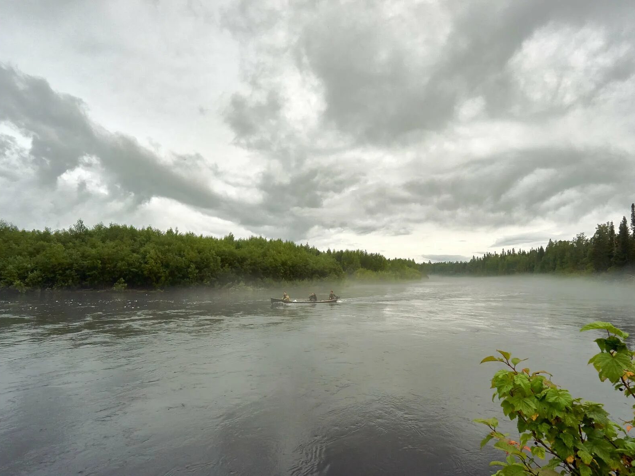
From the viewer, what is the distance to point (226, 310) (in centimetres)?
4090

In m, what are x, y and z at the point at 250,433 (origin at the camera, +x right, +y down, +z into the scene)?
(-1.84, 5.39, 10.07)

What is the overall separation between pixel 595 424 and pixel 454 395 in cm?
1105

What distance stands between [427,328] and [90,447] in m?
23.3

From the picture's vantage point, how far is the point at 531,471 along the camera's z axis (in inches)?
121

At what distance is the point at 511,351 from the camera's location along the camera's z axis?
19886 millimetres

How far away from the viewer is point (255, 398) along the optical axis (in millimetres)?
12702

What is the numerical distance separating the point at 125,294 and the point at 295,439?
6048 cm

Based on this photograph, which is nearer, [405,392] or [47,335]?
[405,392]

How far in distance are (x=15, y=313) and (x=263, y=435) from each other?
37334 mm

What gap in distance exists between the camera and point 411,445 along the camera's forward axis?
958 cm

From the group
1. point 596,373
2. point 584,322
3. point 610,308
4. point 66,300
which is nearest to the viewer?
point 596,373

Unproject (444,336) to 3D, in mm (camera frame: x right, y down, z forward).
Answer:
(8495, 6586, 24556)

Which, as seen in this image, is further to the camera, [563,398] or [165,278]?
[165,278]

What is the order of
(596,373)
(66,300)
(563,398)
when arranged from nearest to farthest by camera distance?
(563,398)
(596,373)
(66,300)

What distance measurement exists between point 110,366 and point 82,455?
7.99 metres

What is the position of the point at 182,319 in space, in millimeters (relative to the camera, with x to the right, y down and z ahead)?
(-11921, 7217, 32075)

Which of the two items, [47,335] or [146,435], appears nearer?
[146,435]

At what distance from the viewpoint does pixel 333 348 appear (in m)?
20.5

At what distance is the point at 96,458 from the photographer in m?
8.79

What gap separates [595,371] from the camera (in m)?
16.2

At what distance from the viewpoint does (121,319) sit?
104ft

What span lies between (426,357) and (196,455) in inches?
508
